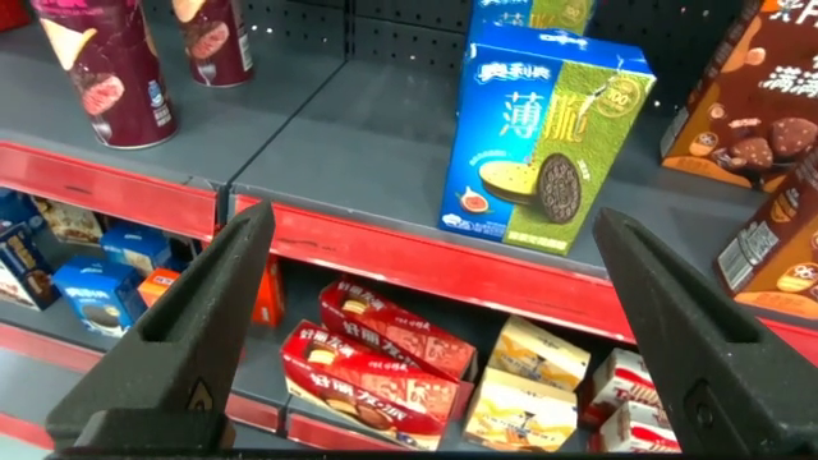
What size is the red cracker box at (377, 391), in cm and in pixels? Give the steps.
Real size: about 22.4 cm
Edge pixels: (282, 352), (447, 421)
Size in pixels = sqrt((447 - 282)^2 + (421 - 352)^2) = 179 px
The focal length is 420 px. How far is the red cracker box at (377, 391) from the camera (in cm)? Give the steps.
Distance from the camera = focal length * real size / size in pixels = 420 * 22.4 / 179 = 52.6 cm
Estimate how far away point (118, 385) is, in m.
0.065
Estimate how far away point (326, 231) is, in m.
0.296
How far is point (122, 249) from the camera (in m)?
0.641
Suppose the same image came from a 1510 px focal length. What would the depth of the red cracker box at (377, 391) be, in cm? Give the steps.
Distance from the camera = focal length * real size / size in pixels = 1510 * 22.4 / 179 = 189.0 cm
